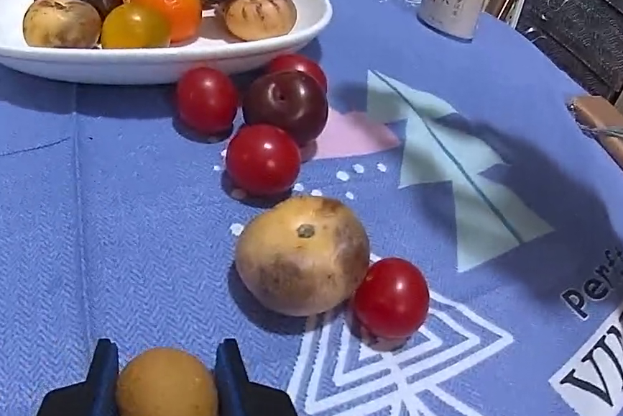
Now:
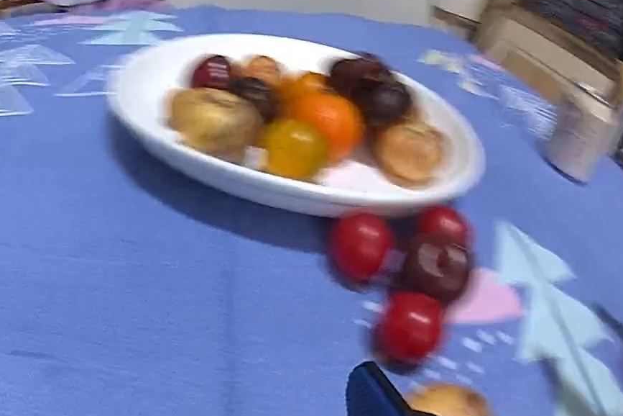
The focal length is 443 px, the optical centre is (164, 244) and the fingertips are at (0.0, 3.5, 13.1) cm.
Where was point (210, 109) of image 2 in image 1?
[48, 12]
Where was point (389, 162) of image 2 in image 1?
[236, 30]
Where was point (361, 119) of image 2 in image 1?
out of view
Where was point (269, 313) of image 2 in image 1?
[119, 173]
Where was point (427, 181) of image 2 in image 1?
[272, 37]
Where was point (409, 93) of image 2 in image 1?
out of view
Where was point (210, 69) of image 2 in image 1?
out of view
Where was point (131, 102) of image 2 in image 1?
out of view
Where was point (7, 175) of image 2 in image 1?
out of view
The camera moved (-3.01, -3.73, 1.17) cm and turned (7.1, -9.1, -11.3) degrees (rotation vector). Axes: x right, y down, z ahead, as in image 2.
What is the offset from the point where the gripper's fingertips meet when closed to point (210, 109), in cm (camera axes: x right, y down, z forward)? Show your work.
Match in image 1: (48, 12)
Lens distortion: too large to triangulate
Estimated depth ≈ 23.0 cm
Right of the camera ≈ 2.4 cm
Down from the camera ≈ -7.2 cm
Offset = (right, down, depth) - fingertips = (2.4, -7.2, 23.0) - (0.0, 3.5, 13.1) = (2.4, -10.7, 9.9) cm
Between the fingers? no
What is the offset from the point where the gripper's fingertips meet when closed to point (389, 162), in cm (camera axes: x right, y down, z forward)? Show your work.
Match in image 1: (236, 30)
Lens distortion: too large to triangulate
Estimated depth ≈ 24.3 cm
Right of the camera ≈ 13.8 cm
Down from the camera ≈ -5.0 cm
Offset = (right, down, depth) - fingertips = (13.8, -5.0, 24.3) - (0.0, 3.5, 13.1) = (13.8, -8.5, 11.2) cm
Between the fingers? no
